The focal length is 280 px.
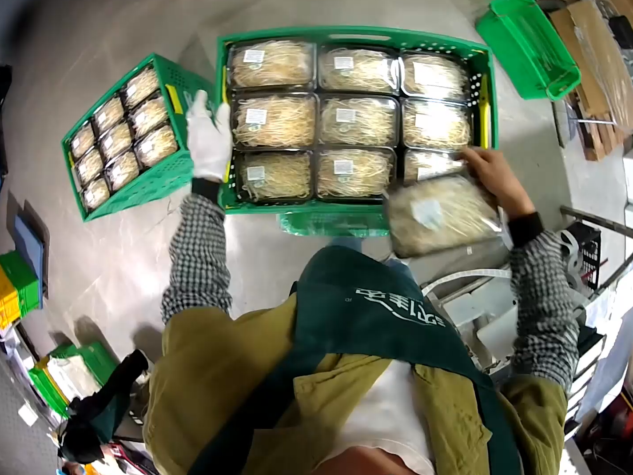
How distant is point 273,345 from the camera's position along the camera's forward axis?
0.251 m

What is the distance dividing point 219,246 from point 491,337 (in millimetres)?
1167

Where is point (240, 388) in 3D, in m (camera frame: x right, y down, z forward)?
(-0.064, 0.127, 0.201)

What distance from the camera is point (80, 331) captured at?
148.7 cm

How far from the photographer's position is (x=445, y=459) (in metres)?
0.131

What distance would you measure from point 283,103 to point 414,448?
0.568 metres

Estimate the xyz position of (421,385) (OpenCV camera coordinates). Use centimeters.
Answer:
(9.3, 12.9, 20.3)

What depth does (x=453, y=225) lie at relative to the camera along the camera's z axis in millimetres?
370

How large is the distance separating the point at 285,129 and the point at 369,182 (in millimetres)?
217

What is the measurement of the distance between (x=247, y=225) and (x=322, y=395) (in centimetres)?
136.3

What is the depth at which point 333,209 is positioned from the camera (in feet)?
1.914

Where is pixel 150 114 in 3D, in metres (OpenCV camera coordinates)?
(-0.545, -0.410, 0.717)

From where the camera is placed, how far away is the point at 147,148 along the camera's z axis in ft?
2.463

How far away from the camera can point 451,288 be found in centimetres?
152.4

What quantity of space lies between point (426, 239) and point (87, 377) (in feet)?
8.218

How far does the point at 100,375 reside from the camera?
1576mm

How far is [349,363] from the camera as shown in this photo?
234 millimetres

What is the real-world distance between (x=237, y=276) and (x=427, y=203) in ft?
4.271
